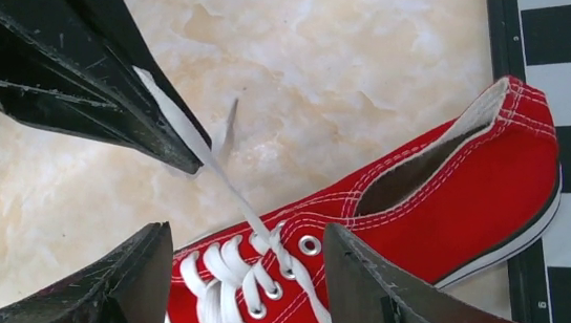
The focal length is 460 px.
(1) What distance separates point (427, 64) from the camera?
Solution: 29.0 cm
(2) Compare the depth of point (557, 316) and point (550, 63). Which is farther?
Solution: point (550, 63)
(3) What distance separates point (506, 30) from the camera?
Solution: 26.3 cm
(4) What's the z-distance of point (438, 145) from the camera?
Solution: 19.4 cm
